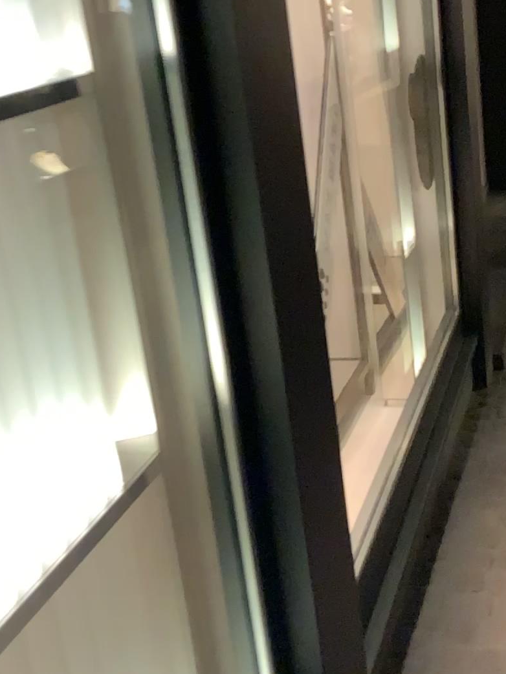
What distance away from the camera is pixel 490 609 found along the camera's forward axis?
2.35 meters

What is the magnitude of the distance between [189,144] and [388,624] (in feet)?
4.61

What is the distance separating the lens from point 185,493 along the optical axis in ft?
5.16

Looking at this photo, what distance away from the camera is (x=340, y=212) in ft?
11.8

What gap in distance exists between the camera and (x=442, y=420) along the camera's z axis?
301cm

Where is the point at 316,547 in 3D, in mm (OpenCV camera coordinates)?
(104, 342, 1694)

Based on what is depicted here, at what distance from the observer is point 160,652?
226 centimetres

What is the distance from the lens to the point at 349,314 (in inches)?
143

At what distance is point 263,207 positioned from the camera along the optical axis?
4.60 feet

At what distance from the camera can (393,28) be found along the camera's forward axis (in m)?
3.34

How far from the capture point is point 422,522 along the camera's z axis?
2.68m

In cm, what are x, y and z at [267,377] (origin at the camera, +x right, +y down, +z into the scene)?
(2, 6, 149)

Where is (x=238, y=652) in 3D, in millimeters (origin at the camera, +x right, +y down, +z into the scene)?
(-21, 490, 1631)
